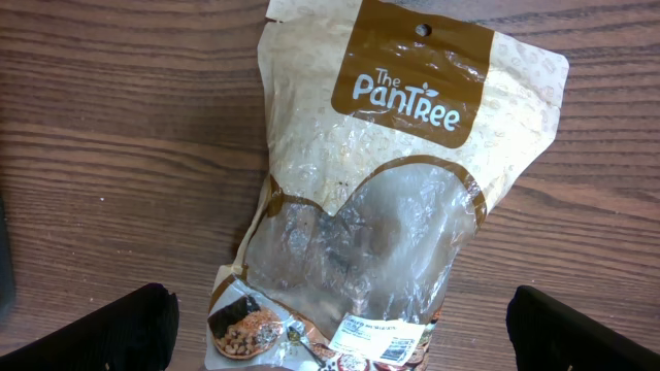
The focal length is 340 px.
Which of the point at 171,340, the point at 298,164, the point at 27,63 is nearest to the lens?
the point at 171,340

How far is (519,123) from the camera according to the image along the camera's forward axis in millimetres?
166

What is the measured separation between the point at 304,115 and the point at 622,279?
228 mm

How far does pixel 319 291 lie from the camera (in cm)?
18.7

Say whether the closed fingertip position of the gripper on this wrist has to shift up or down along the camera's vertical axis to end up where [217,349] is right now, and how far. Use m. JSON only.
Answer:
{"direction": "down", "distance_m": 0.064}

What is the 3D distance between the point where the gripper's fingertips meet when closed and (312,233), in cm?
7.9

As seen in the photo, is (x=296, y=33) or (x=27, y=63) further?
(x=27, y=63)

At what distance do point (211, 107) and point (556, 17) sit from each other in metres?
0.190

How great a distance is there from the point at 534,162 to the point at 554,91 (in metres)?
0.042

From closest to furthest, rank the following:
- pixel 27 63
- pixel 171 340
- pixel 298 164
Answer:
1. pixel 171 340
2. pixel 298 164
3. pixel 27 63

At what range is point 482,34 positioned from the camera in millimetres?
168

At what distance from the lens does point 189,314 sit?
9.24 inches

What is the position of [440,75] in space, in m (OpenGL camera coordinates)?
(0.052, 0.054, -0.162)

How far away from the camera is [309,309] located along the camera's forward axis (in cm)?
19.7

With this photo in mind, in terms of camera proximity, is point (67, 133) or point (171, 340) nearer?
point (171, 340)

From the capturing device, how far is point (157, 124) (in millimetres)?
195

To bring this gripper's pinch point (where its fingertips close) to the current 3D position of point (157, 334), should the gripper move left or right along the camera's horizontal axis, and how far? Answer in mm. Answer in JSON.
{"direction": "left", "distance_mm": 45}

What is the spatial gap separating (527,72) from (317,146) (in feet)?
0.374

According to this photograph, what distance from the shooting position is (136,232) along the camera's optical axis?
0.711 ft

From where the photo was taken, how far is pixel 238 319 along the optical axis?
0.202 metres

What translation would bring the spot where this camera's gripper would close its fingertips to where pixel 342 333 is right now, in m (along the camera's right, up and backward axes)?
(0.007, -0.053, -0.101)

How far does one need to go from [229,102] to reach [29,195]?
14.7 cm

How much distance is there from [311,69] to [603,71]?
0.513ft

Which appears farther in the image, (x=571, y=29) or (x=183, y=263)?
(x=183, y=263)

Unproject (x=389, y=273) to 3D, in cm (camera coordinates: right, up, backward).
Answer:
(3.0, -4.7, -18.1)

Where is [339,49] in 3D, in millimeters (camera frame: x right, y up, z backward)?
(3, 66, -162)

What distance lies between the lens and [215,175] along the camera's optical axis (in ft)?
0.666
